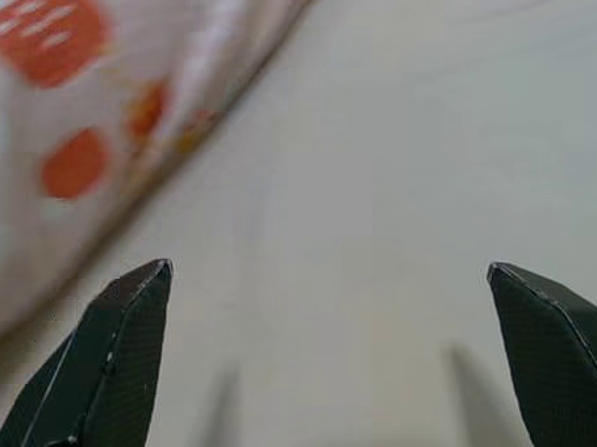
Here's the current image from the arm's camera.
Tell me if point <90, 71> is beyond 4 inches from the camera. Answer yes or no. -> yes
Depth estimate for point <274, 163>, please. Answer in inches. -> About 11.0 inches from the camera.
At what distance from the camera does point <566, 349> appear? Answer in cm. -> About 8.3 centimeters.
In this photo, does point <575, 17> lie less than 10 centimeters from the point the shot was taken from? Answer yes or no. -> no
